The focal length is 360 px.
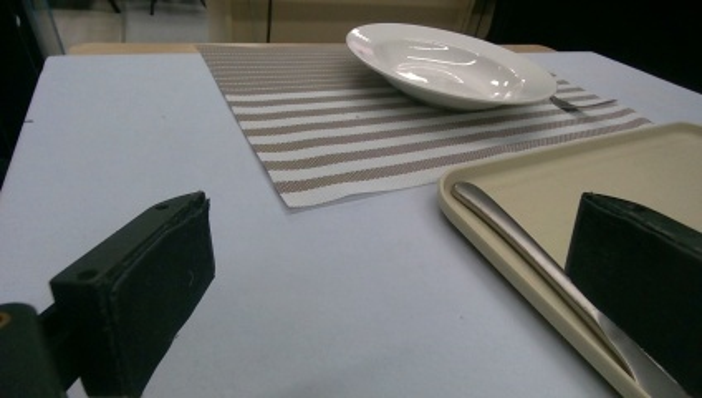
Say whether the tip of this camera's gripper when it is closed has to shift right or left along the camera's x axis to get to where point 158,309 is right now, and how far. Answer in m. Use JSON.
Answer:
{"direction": "left", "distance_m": 0.046}

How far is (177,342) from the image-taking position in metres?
0.139

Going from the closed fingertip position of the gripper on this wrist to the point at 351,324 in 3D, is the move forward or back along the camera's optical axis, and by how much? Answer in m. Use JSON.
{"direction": "forward", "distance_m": 0.044}

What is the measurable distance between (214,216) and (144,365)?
5.37 inches

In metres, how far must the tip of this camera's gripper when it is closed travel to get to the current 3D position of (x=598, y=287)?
0.059

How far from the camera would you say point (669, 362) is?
69 millimetres

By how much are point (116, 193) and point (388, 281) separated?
0.506ft

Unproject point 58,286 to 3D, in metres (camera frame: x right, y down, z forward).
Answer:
(-0.045, 0.013, 0.054)

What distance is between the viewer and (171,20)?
2575 mm

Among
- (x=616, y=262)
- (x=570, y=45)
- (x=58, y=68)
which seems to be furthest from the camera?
(x=570, y=45)

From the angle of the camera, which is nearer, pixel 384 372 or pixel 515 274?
pixel 384 372

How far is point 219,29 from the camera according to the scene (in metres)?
1.539

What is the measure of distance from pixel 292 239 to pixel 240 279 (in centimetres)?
3.4

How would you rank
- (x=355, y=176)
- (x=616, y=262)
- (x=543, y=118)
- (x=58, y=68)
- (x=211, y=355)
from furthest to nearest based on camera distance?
(x=543, y=118)
(x=58, y=68)
(x=355, y=176)
(x=211, y=355)
(x=616, y=262)

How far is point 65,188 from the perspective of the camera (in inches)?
7.61

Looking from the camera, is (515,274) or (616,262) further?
(515,274)

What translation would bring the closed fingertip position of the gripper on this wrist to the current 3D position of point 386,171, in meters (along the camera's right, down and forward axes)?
(0.015, -0.021, 0.136)

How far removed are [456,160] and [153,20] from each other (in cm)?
296.0

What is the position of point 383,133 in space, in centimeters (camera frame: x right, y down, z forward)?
(2.6, -5.3, 29.1)

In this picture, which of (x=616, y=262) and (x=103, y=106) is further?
(x=103, y=106)

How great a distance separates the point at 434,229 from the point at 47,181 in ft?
0.714

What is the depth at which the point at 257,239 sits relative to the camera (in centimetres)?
18.4

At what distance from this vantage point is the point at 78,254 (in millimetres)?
163

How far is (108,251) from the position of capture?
0.062 m

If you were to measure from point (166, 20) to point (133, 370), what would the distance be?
10.185 ft

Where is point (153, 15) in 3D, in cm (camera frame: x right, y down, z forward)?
(-144.9, -134.3, 261.1)

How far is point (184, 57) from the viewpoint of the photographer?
355 millimetres
